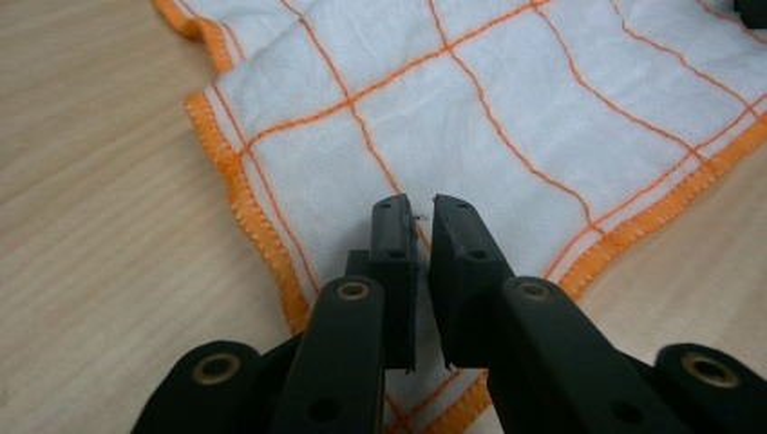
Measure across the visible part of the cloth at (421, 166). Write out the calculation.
Real span ≈ 17.0 cm
Edges: (217, 166), (729, 166)
Apparent span = 729 − 217 = 512 px
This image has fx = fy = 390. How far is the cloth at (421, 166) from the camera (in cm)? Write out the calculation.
Distance from the camera = focal length × real span ÷ apparent span = 390 × 17.0 ÷ 512 = 12.9 cm
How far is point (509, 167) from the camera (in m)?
0.121
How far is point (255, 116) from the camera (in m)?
0.122
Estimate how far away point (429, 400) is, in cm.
8.3
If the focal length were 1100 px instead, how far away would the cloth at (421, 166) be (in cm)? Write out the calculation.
Distance from the camera = focal length × real span ÷ apparent span = 1100 × 17.0 ÷ 512 = 36.5 cm
